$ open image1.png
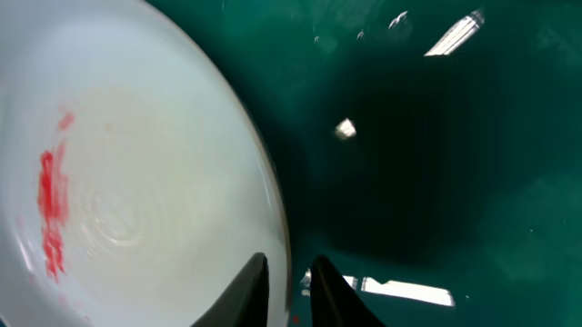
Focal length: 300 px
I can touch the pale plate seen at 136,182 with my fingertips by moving 2.4 inches left, 0.6 inches up and 1.3 inches forward.
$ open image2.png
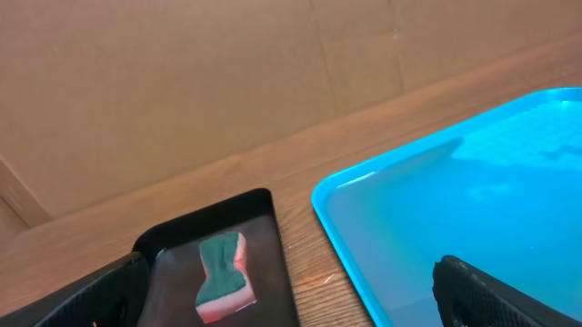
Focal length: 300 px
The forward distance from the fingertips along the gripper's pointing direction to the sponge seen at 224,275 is 5.8 inches.
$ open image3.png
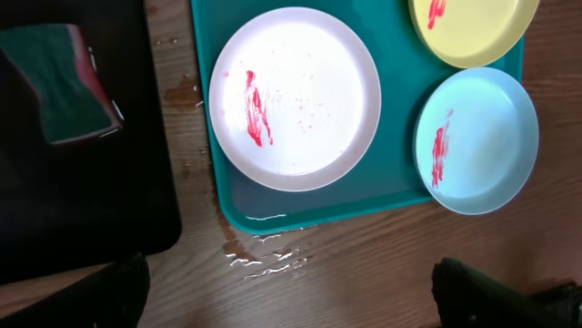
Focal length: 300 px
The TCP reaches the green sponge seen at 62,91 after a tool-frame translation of 7.4 inches left, 0.8 inches up and 6.7 inches forward.
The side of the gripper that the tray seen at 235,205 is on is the left.
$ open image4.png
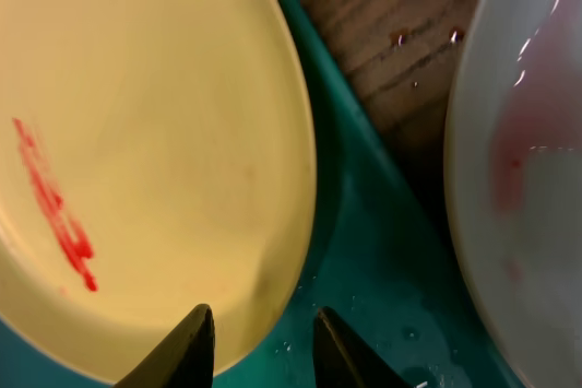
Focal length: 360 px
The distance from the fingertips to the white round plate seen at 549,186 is 3.2 inches.
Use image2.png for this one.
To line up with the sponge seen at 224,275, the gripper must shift left.
